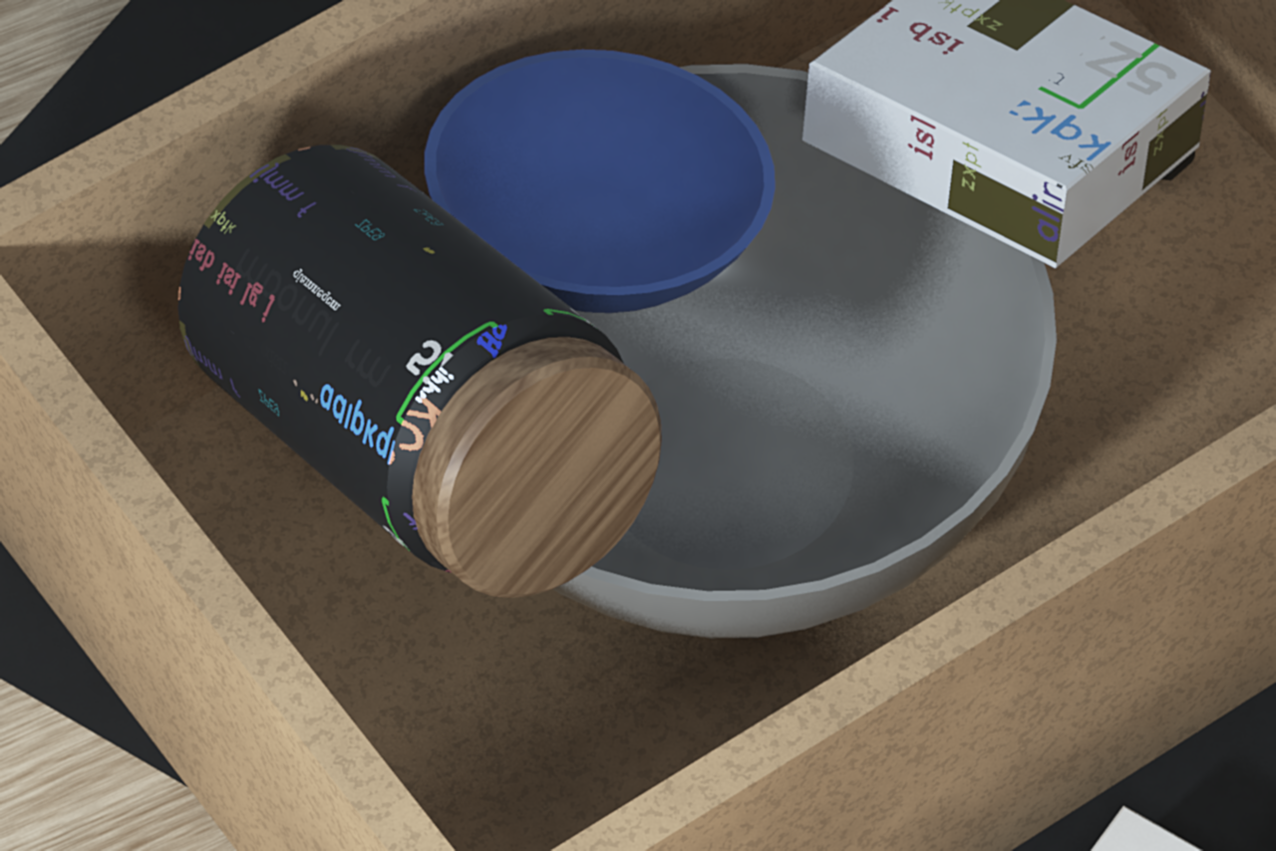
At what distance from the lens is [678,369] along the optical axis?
1500 mm

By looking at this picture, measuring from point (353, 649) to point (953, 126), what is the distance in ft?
0.711

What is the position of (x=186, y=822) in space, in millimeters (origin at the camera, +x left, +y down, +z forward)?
(120, 106, 1428)

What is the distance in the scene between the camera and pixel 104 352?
1.456 metres

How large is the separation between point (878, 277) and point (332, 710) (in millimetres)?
259

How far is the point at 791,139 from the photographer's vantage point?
1488mm

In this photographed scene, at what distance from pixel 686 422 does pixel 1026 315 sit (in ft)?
0.347

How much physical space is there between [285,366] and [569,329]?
7.6 cm

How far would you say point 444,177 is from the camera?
4.700 feet

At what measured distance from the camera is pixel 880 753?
1.326 meters

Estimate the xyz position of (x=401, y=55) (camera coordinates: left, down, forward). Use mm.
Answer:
(64, -100, 1441)

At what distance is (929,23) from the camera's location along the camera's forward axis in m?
1.450

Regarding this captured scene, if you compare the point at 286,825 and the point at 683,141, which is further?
the point at 683,141

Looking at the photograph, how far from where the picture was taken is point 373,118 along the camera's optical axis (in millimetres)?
1455

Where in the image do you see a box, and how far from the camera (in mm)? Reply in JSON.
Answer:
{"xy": [1008, 114], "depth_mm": 1421}

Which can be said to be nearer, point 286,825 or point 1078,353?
point 286,825

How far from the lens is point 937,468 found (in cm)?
146.5
